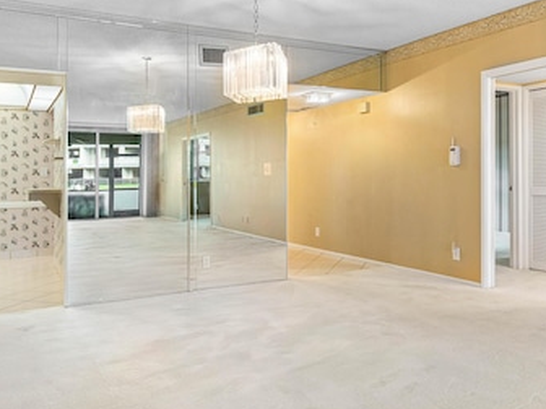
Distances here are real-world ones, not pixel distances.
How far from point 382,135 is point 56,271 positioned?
14.0 ft

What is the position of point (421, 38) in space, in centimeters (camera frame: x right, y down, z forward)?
(164, -184, 574)

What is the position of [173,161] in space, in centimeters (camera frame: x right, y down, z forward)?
(-95, -42, 508)

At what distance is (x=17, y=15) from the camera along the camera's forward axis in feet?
14.7

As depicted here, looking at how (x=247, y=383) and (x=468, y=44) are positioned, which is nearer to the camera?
(x=247, y=383)

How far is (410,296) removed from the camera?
4930 mm

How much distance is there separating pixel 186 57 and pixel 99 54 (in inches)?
31.2

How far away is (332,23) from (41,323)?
12.2ft

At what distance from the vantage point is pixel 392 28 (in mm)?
5345

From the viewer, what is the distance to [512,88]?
20.4ft

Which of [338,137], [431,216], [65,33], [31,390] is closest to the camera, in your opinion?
[31,390]

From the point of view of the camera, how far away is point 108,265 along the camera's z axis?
4900 mm

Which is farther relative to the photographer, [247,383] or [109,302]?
[109,302]

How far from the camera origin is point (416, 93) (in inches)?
233

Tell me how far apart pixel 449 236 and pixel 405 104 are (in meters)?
1.60

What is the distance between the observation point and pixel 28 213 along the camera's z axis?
768 cm

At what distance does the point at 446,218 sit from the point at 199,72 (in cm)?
297

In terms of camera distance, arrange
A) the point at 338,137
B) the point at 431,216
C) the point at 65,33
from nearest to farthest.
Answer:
the point at 65,33
the point at 431,216
the point at 338,137

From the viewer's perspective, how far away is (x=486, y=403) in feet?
8.73

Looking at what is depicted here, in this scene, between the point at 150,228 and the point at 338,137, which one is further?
the point at 338,137

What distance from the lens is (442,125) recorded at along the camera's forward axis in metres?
5.59

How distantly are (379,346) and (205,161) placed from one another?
102 inches

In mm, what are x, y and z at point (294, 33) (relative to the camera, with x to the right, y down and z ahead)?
(232, -1811, 5517)
